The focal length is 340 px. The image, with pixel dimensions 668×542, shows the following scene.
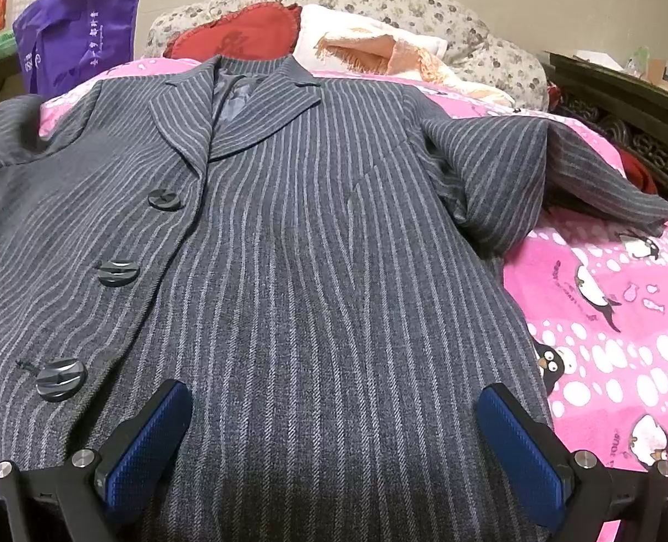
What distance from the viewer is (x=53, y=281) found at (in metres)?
0.128

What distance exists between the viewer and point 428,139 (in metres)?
0.254

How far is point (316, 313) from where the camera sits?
14.4 centimetres

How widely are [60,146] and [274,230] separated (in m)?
0.280

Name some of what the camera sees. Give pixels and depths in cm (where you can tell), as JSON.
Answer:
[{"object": "white pillow", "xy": [359, 31], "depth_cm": 66.3}, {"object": "bed", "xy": [657, 339]}, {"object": "carved dark cabinet", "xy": [657, 152]}, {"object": "grey pinstriped coat", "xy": [316, 251], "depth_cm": 17.6}, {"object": "pink penguin blanket", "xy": [645, 295]}, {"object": "orange cloth", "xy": [393, 53], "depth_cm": 61.9}]

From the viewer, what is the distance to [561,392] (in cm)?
14.2

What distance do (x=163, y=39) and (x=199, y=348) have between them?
1.190m

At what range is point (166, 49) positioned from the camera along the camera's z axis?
0.767 meters

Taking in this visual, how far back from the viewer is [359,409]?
0.116 m

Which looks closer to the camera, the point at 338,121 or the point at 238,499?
the point at 238,499

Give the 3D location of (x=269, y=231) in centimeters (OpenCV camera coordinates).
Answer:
(-3.5, -2.2, 18.3)

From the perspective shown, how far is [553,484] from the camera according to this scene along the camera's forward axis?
0.055m

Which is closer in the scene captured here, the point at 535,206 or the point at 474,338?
the point at 474,338

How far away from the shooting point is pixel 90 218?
0.170 meters

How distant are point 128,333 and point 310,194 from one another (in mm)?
143

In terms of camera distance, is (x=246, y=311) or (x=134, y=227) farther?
(x=134, y=227)

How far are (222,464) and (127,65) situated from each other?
546mm

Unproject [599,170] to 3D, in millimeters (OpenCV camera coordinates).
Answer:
(209, -83, 200)
